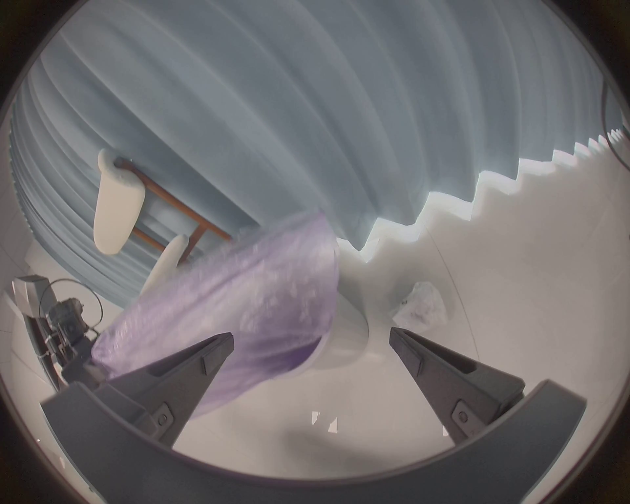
pixel [353, 215] depth: 17.7 inches.
measured depth of pixel [299, 192]: 19.7 inches.
pixel [392, 262] distance from pixel [299, 192]: 13.6 inches.
